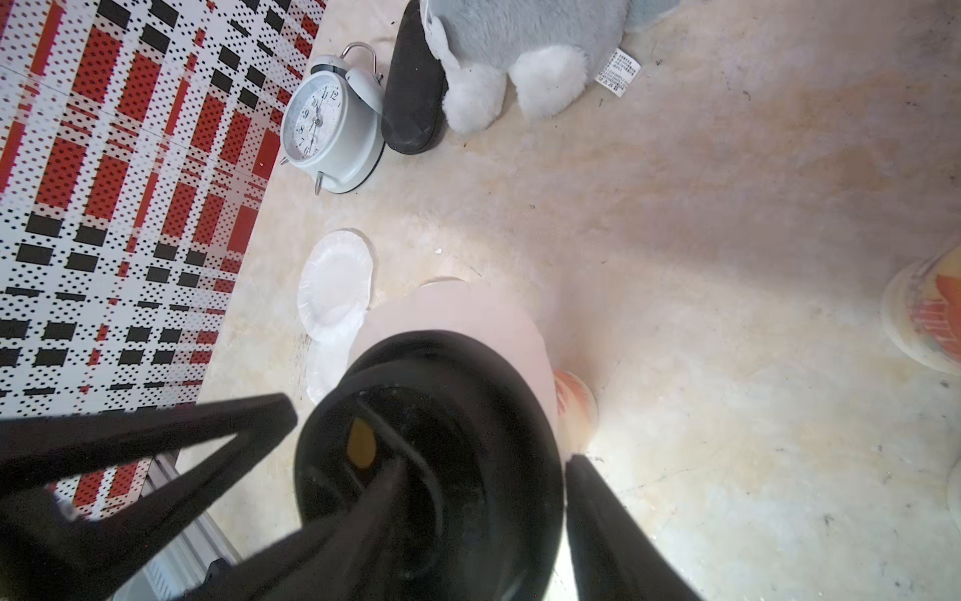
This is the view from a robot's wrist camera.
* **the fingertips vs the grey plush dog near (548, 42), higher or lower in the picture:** lower
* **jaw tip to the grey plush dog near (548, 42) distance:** 27 centimeters
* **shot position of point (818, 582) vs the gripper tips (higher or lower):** lower
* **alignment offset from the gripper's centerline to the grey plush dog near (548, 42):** right: 4 centimeters, then up: 13 centimeters
